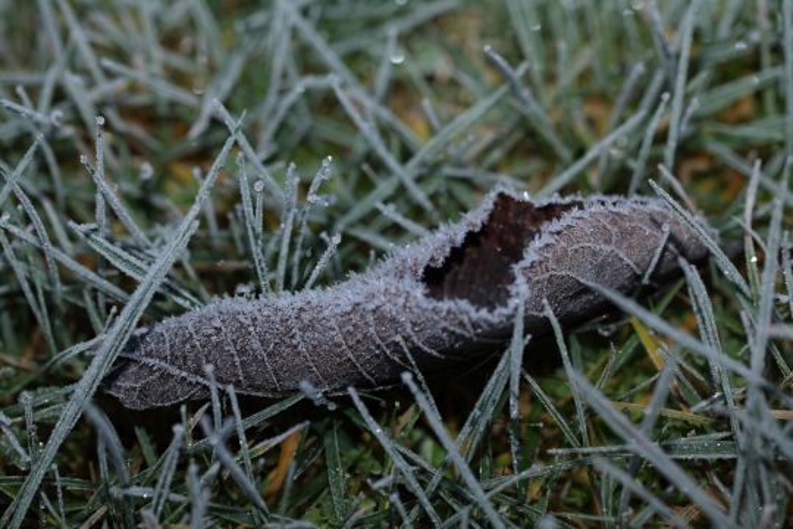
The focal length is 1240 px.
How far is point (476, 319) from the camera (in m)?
0.133
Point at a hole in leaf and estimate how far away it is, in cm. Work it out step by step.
Location: (491, 253)
Opposite edges: (436, 299), (577, 202)
Size in the image = sqrt((577 - 436)^2 + (299 - 202)^2) = 171 px
True size ≈ 2.0 cm
Depth = focal length * true size / size in the image = 1240 * 2.0 / 171 = 14.5 cm
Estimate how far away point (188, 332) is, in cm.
14.1
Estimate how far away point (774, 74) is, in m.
0.174
